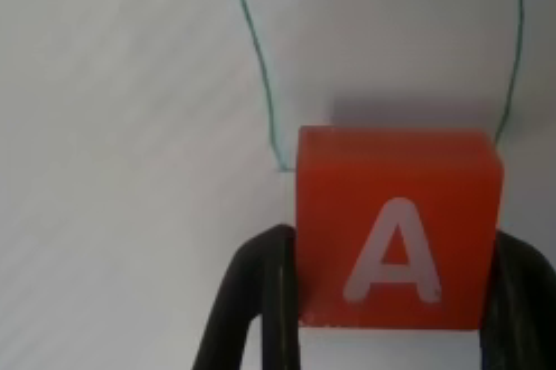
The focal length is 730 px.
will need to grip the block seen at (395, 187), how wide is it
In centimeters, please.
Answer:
3.1 cm
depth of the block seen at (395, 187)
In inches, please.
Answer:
4.3 in
